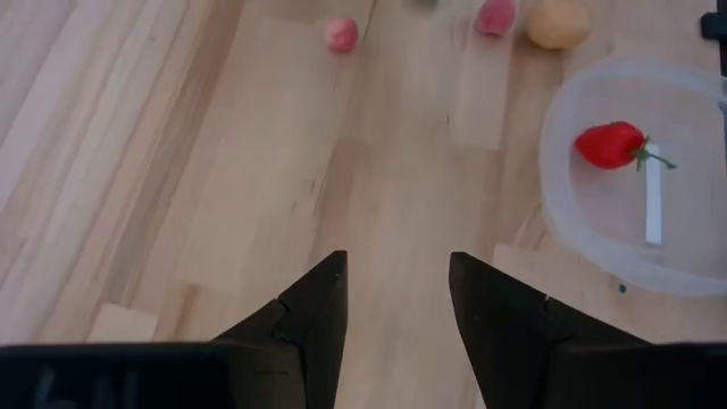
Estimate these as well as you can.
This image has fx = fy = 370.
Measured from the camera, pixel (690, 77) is 12 in away.
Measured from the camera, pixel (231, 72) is 13 in away.
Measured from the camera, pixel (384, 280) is 11 in away.
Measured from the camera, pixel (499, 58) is 13 in away.
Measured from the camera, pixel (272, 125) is 12 in away.
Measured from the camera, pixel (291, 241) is 11 in away.
